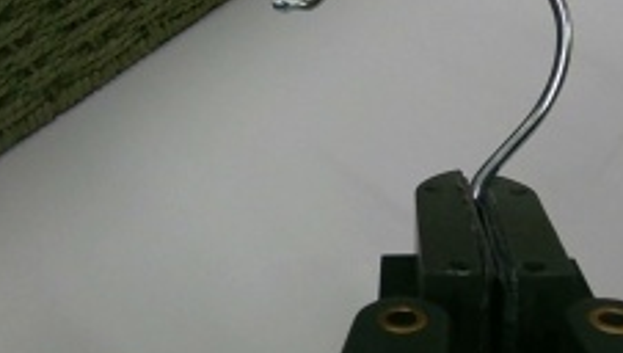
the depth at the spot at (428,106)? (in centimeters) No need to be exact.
Roughly 22 centimeters.
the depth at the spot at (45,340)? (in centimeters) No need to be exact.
It's about 21 centimeters away.
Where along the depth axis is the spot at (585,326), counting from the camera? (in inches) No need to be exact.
3 inches, roughly.
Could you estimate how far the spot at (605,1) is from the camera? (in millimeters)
Maybe 229 millimeters.
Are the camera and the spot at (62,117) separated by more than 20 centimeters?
yes
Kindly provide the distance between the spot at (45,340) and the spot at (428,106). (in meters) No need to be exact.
Estimated: 0.15 meters.
